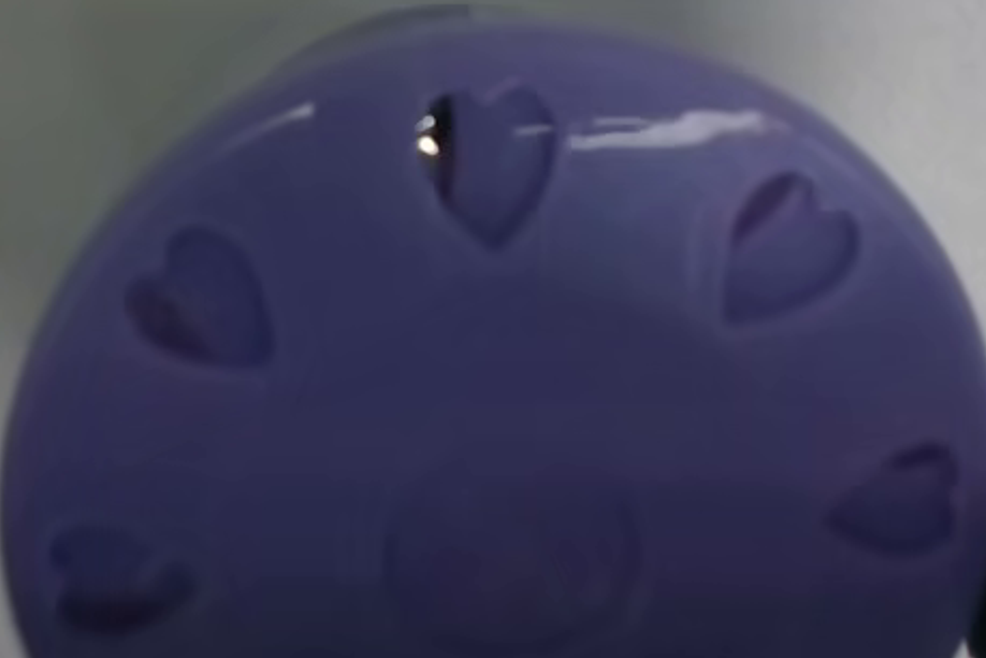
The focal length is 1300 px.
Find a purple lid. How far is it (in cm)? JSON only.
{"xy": [508, 392], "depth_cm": 9.0}
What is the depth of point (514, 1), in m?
0.144
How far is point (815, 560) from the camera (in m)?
0.095
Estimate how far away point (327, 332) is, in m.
0.088
